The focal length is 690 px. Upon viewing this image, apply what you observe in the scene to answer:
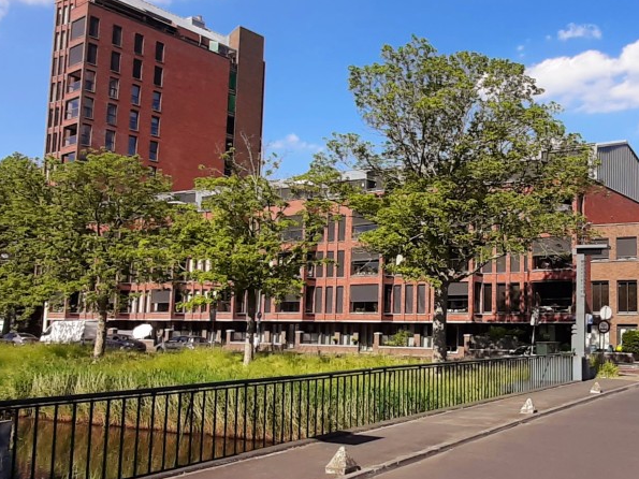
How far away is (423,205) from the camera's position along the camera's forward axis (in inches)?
1048

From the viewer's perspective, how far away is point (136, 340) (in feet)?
176

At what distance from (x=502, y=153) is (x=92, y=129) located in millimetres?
54412

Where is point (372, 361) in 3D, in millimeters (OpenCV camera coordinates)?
(2018, 4663, 26428)

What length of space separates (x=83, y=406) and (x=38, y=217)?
15.3 m

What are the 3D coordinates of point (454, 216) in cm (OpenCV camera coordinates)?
(588, -100, 3011)

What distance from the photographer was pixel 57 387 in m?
19.6

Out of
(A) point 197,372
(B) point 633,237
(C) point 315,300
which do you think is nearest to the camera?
(A) point 197,372

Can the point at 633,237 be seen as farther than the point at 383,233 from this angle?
Yes

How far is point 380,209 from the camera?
2863 cm

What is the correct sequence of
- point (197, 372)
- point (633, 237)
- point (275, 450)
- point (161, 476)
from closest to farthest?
point (161, 476) < point (275, 450) < point (197, 372) < point (633, 237)

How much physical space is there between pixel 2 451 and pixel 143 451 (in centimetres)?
801

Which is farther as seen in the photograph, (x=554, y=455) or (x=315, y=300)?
(x=315, y=300)

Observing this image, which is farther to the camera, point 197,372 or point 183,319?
point 183,319

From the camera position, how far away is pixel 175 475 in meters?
8.27

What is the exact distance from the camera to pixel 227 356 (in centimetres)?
2845

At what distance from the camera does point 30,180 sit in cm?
3277

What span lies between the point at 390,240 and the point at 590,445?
15901mm

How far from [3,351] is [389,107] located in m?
18.6

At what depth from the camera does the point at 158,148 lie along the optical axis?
80.2 metres

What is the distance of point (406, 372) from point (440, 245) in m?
15.3

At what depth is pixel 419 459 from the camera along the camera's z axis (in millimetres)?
10024

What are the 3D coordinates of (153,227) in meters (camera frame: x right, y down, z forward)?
(-8.11, -0.60, 33.89)
